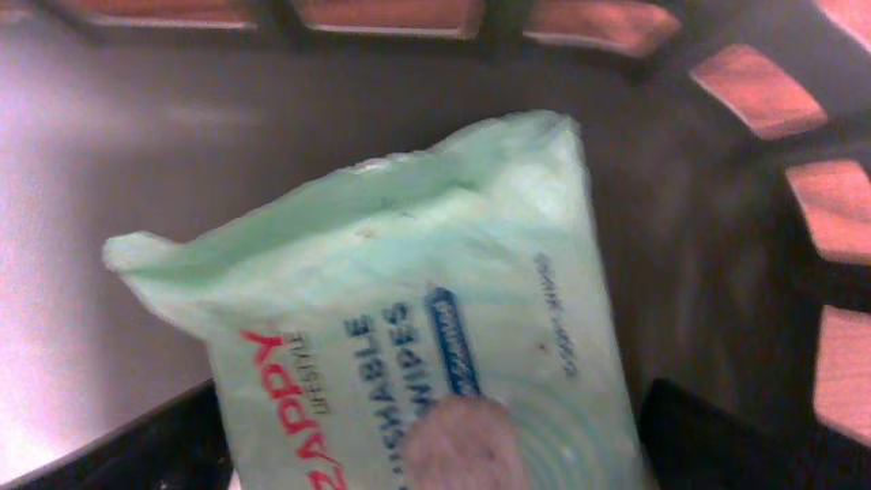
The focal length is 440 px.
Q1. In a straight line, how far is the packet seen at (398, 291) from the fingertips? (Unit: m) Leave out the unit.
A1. 0.035

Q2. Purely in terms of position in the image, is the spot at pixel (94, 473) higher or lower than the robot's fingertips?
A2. lower

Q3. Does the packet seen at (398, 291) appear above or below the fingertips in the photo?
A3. above

